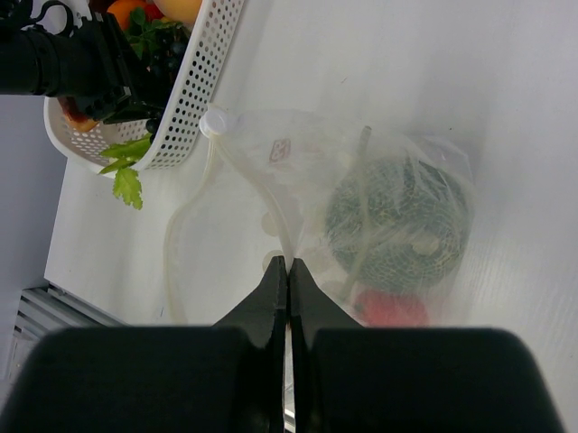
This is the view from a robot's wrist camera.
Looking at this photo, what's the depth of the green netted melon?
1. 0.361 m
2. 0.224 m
1
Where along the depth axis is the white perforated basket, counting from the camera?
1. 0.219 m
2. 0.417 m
2
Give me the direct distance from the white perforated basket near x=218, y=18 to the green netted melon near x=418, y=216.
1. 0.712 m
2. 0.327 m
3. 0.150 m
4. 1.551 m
2
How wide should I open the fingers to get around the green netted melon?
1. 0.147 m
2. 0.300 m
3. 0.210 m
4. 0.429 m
1
